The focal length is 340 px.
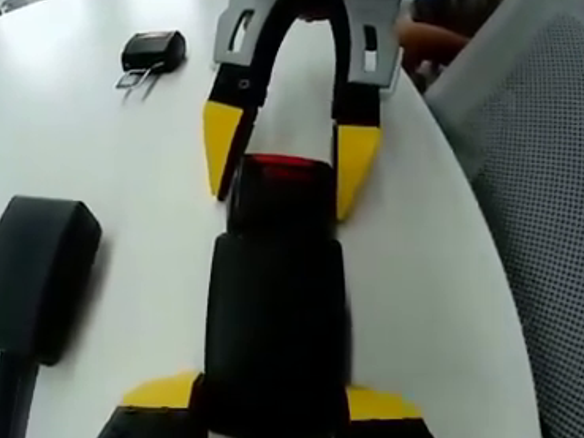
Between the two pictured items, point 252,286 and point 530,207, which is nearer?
point 252,286

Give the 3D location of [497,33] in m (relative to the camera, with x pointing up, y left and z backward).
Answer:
(0.154, -0.175, -0.210)

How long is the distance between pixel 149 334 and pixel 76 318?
3.7 cm

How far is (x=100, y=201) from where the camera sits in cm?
16.1

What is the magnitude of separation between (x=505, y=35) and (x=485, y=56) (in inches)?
1.11

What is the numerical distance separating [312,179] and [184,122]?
0.108 meters

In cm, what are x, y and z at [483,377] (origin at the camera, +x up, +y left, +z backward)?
(-7.4, -9.2, -12.8)

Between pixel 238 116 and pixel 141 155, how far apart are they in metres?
0.070

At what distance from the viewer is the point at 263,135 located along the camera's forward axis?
20.7cm

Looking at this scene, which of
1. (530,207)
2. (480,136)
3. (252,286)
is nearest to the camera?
(252,286)

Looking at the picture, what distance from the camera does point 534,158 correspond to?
0.194m

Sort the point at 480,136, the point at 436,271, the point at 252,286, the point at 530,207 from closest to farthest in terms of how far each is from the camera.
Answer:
the point at 252,286
the point at 436,271
the point at 530,207
the point at 480,136

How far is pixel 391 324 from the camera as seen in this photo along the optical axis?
0.141 metres

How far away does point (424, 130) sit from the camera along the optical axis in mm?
236

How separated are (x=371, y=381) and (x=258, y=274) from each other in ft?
0.217

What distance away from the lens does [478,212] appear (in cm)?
19.1

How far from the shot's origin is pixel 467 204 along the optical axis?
194 mm

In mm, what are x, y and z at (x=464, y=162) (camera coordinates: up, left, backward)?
(50, -151, -262)

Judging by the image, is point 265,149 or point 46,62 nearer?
point 265,149

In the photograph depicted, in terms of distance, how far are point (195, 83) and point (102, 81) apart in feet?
0.286

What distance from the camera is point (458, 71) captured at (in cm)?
24.8

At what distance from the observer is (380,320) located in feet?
0.465

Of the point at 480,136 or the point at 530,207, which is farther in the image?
the point at 480,136
